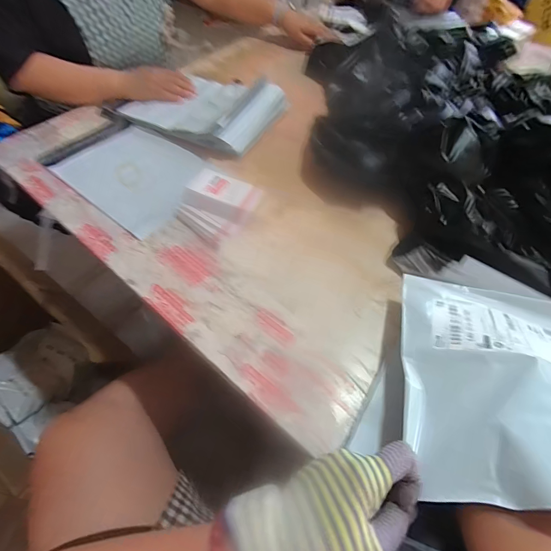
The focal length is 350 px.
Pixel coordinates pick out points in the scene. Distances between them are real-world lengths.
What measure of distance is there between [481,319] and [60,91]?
2.730 ft

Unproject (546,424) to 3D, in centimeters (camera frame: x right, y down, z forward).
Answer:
(21.1, 11.6, 26.9)

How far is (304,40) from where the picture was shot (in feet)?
2.90

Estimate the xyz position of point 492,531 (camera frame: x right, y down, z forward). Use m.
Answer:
(0.152, 0.178, 0.241)

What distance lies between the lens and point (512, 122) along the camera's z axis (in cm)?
48.4

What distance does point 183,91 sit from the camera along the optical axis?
73.0cm

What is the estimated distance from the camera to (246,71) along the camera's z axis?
0.88 m

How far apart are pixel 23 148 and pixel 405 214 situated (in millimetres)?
694

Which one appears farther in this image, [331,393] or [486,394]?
[331,393]

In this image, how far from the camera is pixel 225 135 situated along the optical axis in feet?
2.04

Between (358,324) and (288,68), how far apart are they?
710 mm

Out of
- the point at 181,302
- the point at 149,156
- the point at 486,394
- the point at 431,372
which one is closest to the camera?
the point at 486,394

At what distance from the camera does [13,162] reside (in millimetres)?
618

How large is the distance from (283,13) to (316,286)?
2.561ft

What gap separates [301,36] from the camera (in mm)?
883

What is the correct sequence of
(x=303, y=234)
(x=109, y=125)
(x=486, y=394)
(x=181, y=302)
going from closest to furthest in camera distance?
(x=486, y=394)
(x=181, y=302)
(x=303, y=234)
(x=109, y=125)

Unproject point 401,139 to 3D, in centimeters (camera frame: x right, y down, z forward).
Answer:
(19.0, -20.6, 52.3)

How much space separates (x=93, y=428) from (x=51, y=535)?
0.414 ft

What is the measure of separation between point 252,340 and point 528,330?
299 millimetres

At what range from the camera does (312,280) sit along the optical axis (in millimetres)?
489

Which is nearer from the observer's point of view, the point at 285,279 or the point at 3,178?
the point at 285,279

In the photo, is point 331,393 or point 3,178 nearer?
point 331,393

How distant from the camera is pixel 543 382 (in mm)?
294
